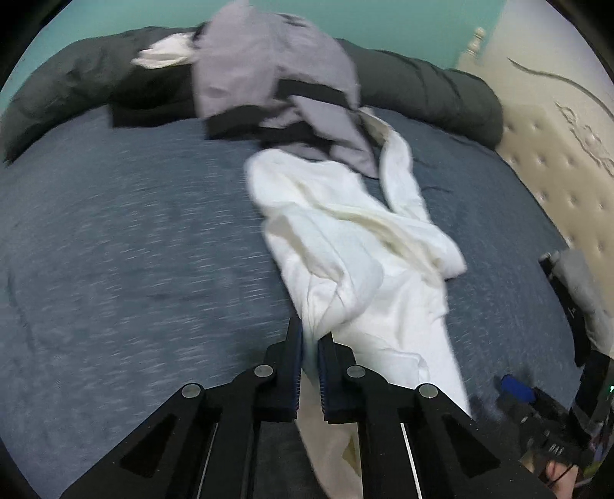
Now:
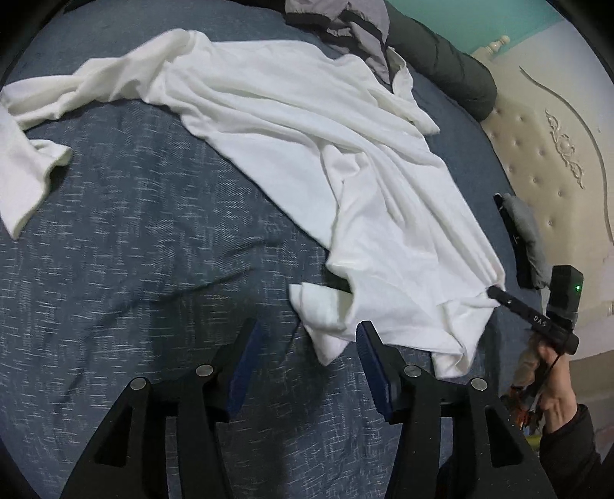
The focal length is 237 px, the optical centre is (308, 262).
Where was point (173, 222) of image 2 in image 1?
out of view
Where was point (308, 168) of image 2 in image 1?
out of view
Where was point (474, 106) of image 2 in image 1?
[483, 134]
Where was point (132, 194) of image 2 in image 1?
out of view
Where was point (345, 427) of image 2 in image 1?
out of view
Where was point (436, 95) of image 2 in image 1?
[440, 141]
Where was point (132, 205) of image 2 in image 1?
out of view
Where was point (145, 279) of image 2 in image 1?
out of view
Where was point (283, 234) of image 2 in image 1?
out of view
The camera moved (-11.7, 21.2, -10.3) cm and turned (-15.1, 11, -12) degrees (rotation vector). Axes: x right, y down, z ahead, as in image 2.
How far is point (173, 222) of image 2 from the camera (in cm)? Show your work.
Match in image 1: out of view, so can't triangulate
Depth: about 15.1 cm
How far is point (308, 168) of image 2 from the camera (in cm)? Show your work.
Match in image 1: out of view, so can't triangulate
Depth: about 20.5 cm
